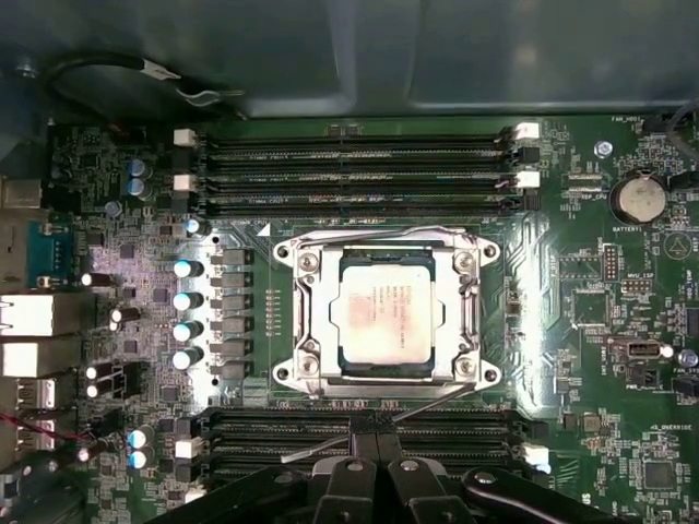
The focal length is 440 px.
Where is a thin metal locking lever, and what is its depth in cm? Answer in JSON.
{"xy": [437, 404], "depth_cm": 19.4}
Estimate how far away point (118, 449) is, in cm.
20.1
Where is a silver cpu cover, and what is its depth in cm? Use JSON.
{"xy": [383, 241], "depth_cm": 19.7}
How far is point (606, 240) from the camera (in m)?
0.195
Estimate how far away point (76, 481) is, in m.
0.202
